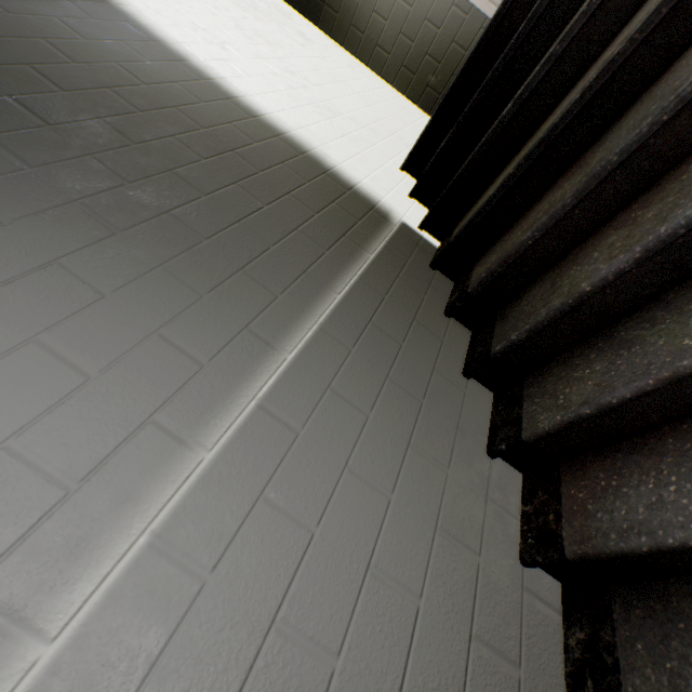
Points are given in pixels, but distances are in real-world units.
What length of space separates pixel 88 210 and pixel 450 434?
144 centimetres

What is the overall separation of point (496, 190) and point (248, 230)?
43.9 inches

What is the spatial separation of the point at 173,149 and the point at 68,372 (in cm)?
110

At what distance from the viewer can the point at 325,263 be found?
1511mm

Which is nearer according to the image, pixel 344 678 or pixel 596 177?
pixel 344 678

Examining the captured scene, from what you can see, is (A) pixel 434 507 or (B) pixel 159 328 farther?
(A) pixel 434 507

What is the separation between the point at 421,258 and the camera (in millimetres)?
1923

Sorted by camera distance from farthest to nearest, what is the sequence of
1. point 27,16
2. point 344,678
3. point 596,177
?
1. point 27,16
2. point 596,177
3. point 344,678

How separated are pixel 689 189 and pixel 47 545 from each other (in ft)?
5.70

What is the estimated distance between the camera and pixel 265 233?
1.44 meters

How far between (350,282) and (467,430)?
2.54 feet

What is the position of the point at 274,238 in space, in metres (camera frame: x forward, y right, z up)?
(1.44, -0.30, 0.45)

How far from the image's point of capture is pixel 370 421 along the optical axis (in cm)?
115

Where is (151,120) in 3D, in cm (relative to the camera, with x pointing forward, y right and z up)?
(151, -85, 98)

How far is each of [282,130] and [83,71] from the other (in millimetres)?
932

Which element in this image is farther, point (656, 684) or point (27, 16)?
point (27, 16)

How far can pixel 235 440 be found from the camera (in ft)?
2.99

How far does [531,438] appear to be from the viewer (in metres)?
1.17

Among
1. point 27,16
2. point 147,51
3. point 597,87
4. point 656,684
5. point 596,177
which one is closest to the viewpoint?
point 656,684

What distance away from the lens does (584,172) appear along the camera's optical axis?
1.23 m

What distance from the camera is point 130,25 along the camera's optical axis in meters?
1.89

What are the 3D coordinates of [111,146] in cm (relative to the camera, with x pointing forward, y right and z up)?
(131, -89, 76)

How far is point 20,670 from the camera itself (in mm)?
557
